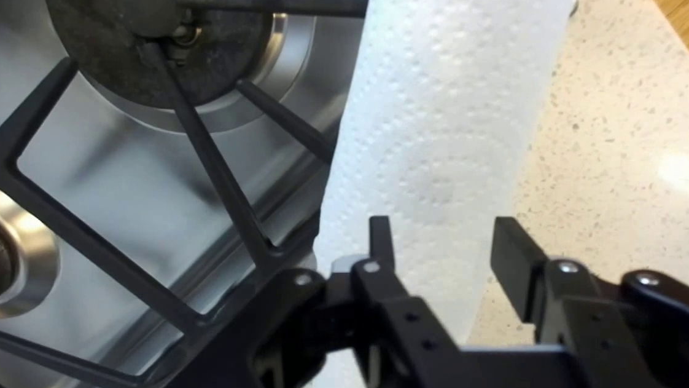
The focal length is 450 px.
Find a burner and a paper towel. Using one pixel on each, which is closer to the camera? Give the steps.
Burner: at (112, 7), depth ≈ 22.4 cm
Paper towel: at (465, 30), depth ≈ 15.8 cm
Compare the depths: 15.8 < 22.4
Answer: paper towel
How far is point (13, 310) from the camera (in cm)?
32.4
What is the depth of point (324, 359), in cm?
12.2
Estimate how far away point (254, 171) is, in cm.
28.8
